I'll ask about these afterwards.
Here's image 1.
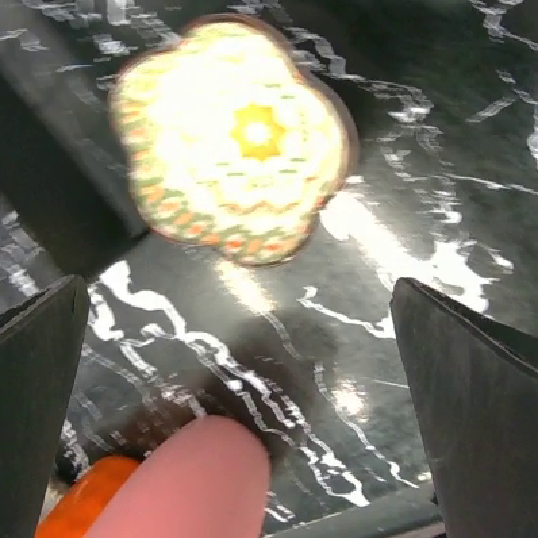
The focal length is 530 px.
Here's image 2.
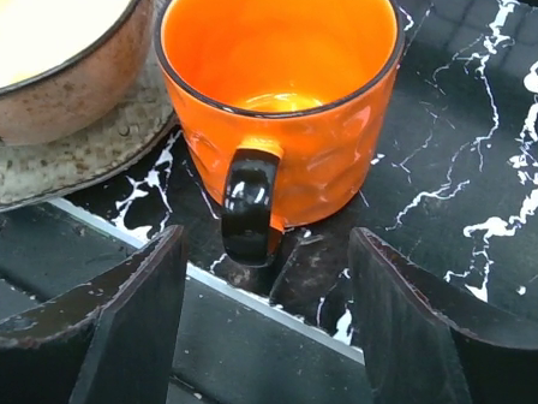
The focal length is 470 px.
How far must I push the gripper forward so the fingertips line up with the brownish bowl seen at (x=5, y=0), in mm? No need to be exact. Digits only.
147
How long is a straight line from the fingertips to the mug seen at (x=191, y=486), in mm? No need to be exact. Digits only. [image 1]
173
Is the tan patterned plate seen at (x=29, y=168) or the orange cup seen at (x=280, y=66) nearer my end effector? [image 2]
orange cup
